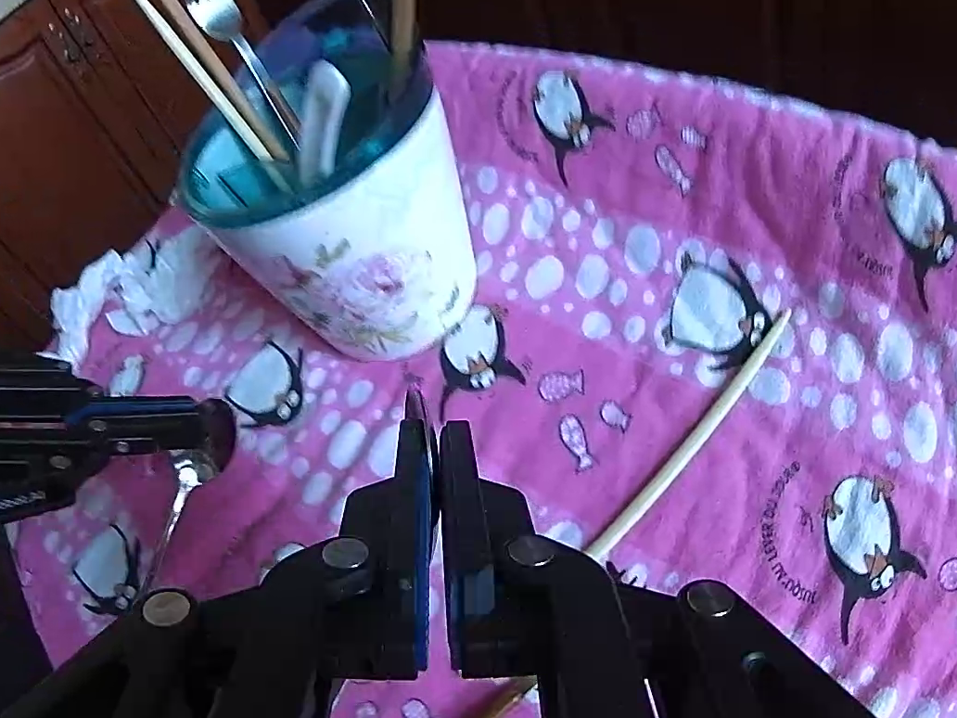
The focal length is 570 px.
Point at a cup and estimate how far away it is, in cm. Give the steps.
Position in the image: (365, 251)
Edges: (265, 288), (438, 94)
Apparent size = sqrt((438 - 265)**2 + (288 - 94)**2) = 260 px
Physical size ~ 10.4 cm
Distance = focal length * physical size / apparent size = 570 * 10.4 / 260 = 22.8 cm
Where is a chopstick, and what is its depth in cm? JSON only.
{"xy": [499, 704], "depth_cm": 16.1}
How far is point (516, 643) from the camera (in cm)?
6.4
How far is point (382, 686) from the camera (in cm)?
17.7
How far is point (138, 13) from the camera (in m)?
0.989
